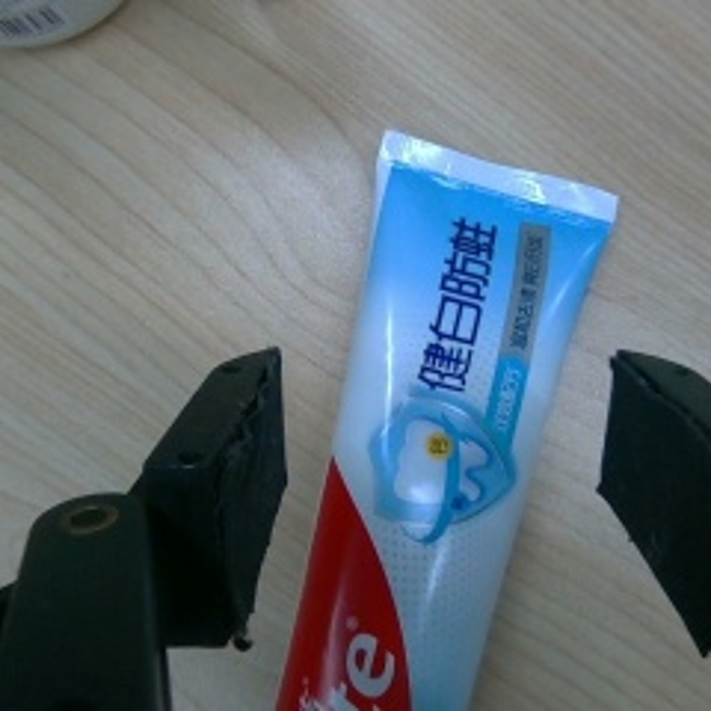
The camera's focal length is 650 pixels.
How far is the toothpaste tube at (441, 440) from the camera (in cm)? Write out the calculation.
True size ~ 4.2 cm
Edges: (339, 421), (534, 458)
Apparent size = sqrt((534 - 339)**2 + (458 - 421)**2) = 198 px
Distance from the camera = focal length * true size / apparent size = 650 * 4.2 / 198 = 13.8 cm
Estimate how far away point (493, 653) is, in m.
0.155
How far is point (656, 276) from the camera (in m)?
0.160
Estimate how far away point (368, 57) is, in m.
0.164
